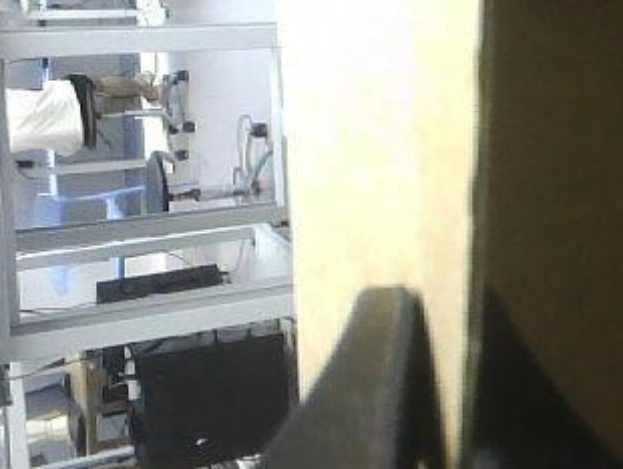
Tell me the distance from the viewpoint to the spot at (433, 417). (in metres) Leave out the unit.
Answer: 0.098
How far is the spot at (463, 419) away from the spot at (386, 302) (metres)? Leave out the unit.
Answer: 0.024
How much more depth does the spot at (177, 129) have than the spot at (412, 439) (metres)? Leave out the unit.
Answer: 4.847
